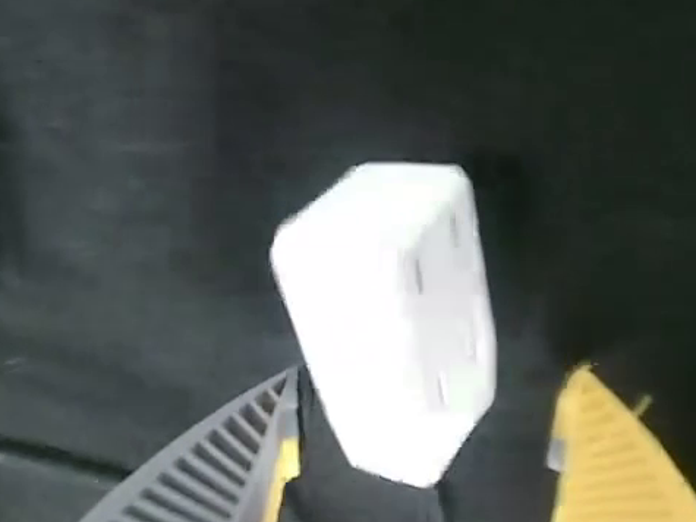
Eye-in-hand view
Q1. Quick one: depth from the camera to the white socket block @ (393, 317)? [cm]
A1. 10.0 centimetres

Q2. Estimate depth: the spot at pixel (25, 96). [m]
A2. 0.131 metres

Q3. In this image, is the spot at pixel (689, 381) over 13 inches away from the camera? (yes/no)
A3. No

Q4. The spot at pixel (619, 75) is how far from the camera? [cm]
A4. 11.9 centimetres

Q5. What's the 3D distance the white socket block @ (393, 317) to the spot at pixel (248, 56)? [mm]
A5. 58 millimetres

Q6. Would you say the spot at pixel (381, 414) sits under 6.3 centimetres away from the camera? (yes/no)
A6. No

